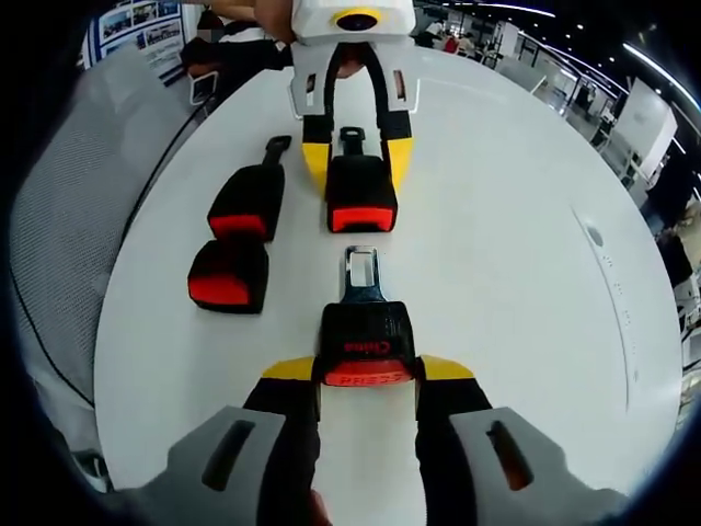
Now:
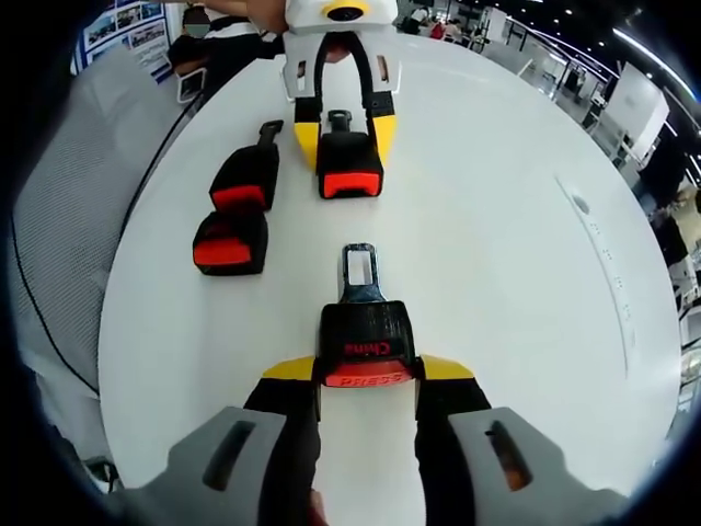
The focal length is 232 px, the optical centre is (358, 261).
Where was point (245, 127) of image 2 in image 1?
[252, 140]
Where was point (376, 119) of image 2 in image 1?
[391, 143]
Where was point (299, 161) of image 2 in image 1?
[307, 185]
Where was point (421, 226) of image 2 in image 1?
[435, 265]
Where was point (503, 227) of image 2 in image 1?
[520, 265]
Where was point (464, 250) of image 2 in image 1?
[480, 293]
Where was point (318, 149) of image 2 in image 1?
[327, 175]
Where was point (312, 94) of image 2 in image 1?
[322, 112]
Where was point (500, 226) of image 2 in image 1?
[517, 264]
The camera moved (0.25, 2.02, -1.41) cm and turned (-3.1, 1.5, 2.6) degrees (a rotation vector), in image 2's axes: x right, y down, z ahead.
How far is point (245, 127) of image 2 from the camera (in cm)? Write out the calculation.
In image 1: (252, 140)
Lens distortion: too large to triangulate
Depth by eye ≈ 24.6 cm
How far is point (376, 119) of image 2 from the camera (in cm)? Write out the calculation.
In image 1: (391, 143)
Lens distortion: too large to triangulate
Depth by eye ≈ 17.0 cm
